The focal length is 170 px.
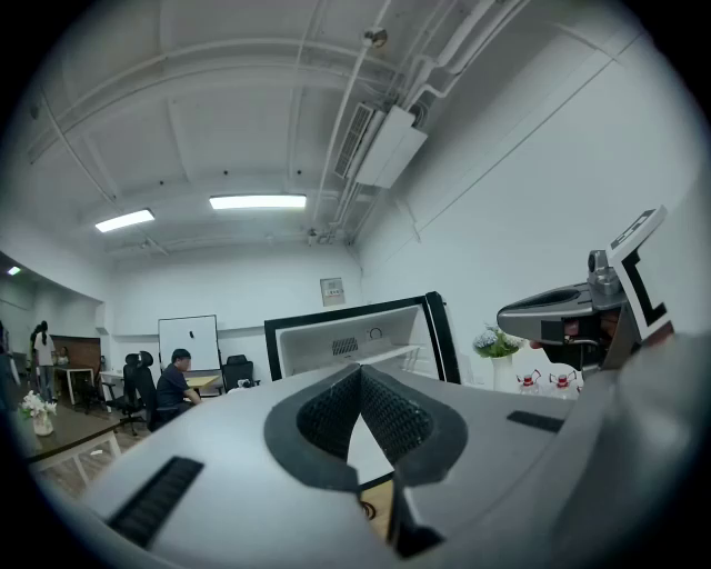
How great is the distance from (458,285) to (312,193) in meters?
2.36

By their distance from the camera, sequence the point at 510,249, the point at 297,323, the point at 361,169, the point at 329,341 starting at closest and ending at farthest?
the point at 297,323 < the point at 329,341 < the point at 510,249 < the point at 361,169

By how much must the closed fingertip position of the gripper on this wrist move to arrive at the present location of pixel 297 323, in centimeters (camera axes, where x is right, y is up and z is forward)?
(-13.5, -3.8, 23.0)

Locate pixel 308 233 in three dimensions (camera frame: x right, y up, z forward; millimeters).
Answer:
(-833, 813, 2764)

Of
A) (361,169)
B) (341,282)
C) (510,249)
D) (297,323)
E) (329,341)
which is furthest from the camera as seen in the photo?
(341,282)

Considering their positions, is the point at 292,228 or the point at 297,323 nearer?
the point at 297,323

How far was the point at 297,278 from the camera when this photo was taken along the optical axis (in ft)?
10.23

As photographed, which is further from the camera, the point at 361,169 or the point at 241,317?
the point at 241,317

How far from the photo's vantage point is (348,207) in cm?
277.1

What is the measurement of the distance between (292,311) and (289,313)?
0.237 feet

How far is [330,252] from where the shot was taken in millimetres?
3571

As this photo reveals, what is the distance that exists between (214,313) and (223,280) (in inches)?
24.29

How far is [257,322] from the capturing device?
8.557 ft

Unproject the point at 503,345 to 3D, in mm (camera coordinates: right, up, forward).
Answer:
(438, -191, 387)

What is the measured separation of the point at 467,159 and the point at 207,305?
4.24 m

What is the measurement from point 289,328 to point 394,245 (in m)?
2.42

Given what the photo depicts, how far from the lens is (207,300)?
2.36m

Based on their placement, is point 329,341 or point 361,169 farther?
point 361,169

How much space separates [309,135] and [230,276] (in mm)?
2639

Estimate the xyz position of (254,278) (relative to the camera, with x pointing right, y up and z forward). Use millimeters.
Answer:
(-1875, 50, 2814)

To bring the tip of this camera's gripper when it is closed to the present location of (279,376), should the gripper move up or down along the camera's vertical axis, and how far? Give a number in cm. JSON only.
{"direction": "down", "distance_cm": 13.9}

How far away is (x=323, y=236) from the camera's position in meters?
3.34

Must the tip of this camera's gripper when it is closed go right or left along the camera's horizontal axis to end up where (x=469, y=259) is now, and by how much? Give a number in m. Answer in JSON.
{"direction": "right", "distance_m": 1.135}

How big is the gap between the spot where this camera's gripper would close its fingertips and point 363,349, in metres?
0.49

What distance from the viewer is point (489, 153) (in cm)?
110.5

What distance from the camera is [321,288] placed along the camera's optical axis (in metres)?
3.25

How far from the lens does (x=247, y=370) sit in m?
2.21
